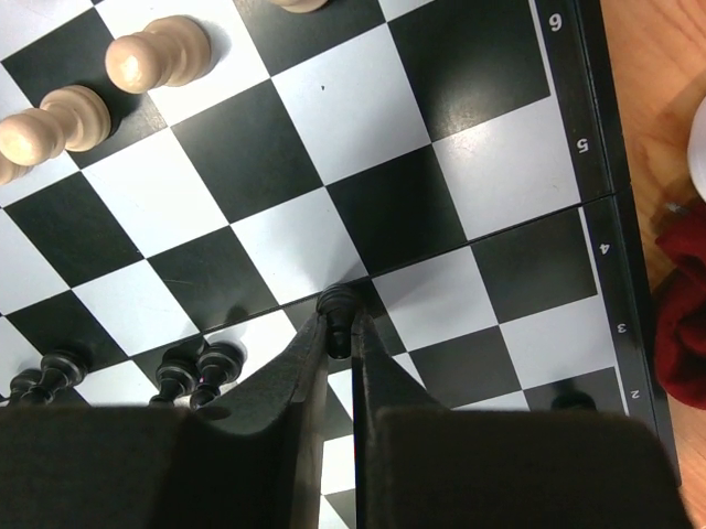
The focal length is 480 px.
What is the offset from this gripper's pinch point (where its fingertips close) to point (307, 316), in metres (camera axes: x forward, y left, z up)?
(0.008, 0.012, 0.001)

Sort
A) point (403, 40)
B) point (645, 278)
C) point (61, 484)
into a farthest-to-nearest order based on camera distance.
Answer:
point (645, 278) > point (403, 40) > point (61, 484)

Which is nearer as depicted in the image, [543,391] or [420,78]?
[420,78]

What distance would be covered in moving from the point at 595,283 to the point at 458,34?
0.084 m

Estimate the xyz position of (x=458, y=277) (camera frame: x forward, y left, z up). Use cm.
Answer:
(14.5, -3.2, -0.4)

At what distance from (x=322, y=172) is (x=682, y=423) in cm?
18.2

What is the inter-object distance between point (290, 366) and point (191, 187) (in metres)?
0.067

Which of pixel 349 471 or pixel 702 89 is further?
pixel 702 89

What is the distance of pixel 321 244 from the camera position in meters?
0.143

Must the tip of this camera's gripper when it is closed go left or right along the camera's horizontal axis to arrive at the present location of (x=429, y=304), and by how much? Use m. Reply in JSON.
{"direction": "right", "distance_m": 0.028}

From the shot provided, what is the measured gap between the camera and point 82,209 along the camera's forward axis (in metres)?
0.143

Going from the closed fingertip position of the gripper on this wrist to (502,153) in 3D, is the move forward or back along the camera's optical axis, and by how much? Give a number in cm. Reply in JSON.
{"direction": "back", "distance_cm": 2.4}

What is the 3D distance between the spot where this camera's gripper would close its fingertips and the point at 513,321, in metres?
0.055

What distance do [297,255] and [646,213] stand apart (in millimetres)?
111

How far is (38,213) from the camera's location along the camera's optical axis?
14.5cm

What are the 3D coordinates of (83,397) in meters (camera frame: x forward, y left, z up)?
(0.186, 0.105, -0.052)

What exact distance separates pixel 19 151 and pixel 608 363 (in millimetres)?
179

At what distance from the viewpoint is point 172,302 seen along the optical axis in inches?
6.24

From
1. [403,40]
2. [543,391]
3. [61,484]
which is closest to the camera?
[61,484]

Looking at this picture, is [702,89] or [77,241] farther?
[77,241]

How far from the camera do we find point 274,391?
84 millimetres

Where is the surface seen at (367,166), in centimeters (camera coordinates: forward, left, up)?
(12.9, -0.4, 2.7)

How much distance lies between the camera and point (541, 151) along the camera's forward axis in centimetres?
12.4

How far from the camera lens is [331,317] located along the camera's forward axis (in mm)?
142

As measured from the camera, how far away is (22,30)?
11.8 centimetres

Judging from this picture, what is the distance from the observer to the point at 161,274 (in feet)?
0.501

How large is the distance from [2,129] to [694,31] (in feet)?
0.555
